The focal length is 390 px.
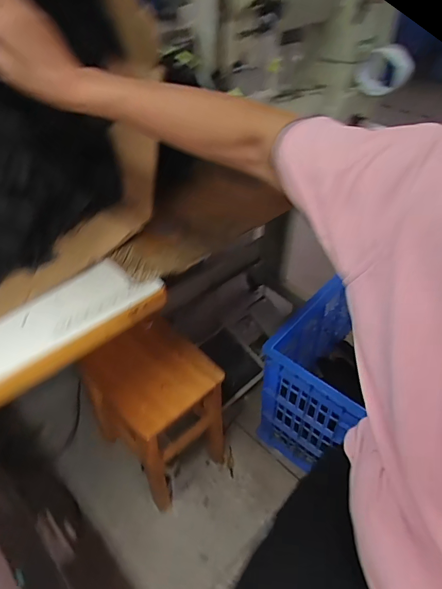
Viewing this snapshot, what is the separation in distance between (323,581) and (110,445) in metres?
0.86

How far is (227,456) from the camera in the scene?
3.911 feet

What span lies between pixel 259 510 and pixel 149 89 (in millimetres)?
1025

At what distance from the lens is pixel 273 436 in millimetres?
1194

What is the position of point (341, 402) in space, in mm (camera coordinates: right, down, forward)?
(268, 241, 880)

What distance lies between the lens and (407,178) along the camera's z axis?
26.5cm

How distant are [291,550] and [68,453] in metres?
0.87

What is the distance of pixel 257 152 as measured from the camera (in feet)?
1.40

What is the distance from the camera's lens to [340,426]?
0.92 meters

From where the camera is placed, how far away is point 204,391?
0.85 m

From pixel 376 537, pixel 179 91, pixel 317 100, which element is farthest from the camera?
pixel 317 100

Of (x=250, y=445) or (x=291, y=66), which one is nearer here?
(x=291, y=66)

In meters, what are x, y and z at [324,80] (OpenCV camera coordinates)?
(0.212, -0.437, 0.804)

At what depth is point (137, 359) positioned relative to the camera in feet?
2.98

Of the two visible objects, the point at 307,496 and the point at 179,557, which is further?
the point at 179,557

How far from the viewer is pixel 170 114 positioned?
43.0cm

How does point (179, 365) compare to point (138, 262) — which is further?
point (179, 365)

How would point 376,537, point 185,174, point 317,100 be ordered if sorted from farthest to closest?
point 317,100, point 185,174, point 376,537

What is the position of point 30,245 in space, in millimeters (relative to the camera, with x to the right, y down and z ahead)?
(-294, -75, 607)

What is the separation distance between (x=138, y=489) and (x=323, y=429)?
0.54 m

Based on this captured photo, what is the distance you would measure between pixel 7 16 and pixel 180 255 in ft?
1.23

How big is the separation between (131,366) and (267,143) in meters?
0.64

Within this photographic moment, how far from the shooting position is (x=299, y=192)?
385 millimetres
